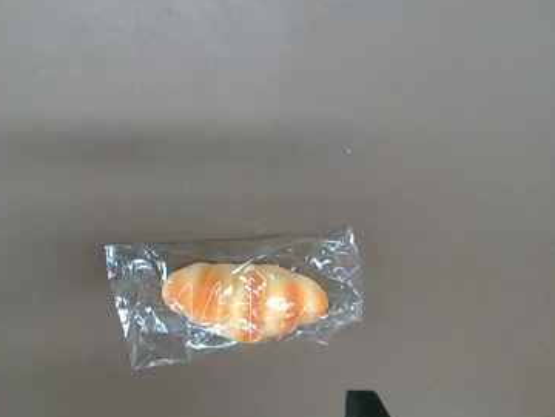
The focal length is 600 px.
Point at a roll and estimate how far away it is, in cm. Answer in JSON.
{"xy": [244, 301], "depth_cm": 45.8}
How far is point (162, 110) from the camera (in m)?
0.460
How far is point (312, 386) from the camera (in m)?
0.519
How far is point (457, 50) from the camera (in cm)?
46.6
